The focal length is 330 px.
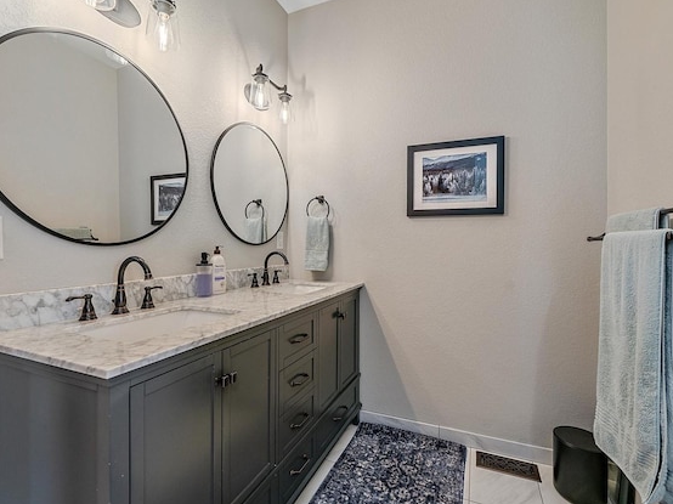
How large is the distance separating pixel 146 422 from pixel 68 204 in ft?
2.73

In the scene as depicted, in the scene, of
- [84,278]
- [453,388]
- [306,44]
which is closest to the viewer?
[84,278]

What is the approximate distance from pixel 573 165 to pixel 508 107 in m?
0.47

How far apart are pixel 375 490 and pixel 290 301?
3.28 ft

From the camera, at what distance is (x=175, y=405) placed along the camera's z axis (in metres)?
0.90

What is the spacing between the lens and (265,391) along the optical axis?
1.24 m

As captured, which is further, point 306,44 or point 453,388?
point 306,44

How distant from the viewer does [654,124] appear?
46.8 inches

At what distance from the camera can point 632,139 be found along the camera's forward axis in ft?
4.44

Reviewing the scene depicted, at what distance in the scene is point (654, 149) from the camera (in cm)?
120

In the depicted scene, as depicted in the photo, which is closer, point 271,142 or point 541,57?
point 541,57

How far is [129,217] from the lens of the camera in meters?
1.37

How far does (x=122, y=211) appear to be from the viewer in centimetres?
134

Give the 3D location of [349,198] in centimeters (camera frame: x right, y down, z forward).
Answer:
(9, -36, 221)

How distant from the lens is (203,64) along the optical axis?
1720 mm

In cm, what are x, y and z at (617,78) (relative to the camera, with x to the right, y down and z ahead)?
(132, -82, 148)

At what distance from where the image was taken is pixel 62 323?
1132mm

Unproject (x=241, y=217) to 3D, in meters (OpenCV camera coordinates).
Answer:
(-0.57, -0.21, 1.98)

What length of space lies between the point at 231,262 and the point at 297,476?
1129 millimetres

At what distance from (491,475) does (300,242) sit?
1775 mm

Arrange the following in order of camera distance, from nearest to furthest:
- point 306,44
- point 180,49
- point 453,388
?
point 180,49 → point 453,388 → point 306,44

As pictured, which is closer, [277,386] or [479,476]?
[277,386]

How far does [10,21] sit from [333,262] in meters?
1.76
